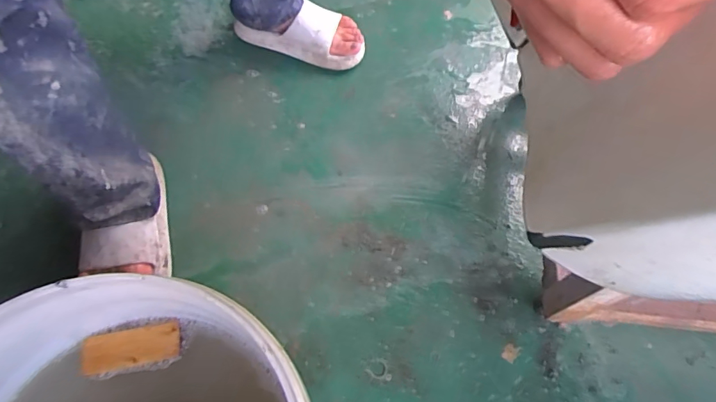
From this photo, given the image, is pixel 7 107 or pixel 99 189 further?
pixel 99 189

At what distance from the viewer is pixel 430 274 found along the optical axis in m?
0.71

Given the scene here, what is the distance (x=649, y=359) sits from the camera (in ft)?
2.21

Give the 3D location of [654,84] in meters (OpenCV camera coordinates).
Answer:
(0.112, -0.044, 0.170)

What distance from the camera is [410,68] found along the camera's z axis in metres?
0.92

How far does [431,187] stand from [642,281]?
59.0 centimetres

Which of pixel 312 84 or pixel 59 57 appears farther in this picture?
pixel 312 84

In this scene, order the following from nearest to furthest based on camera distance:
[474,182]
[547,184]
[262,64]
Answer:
[547,184]
[474,182]
[262,64]

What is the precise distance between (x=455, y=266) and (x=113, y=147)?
52.0cm

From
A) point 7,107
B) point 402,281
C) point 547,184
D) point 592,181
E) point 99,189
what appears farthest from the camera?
point 402,281

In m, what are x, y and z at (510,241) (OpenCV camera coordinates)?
(0.255, 0.068, 0.753)

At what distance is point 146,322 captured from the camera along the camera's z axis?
42.9 centimetres

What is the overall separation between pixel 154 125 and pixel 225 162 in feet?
0.44

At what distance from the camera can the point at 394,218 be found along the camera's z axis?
75.2 centimetres

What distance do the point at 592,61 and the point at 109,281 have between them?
13.81 inches

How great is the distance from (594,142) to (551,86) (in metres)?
0.05

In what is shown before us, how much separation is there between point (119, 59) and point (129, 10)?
142mm

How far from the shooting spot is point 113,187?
58.1 centimetres

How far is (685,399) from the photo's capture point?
0.65m

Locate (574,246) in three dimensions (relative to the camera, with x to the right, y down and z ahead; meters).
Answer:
(0.099, 0.021, 0.206)

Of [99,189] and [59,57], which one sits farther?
[99,189]

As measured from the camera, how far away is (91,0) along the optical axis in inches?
35.36

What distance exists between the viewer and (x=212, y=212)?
74.0 centimetres
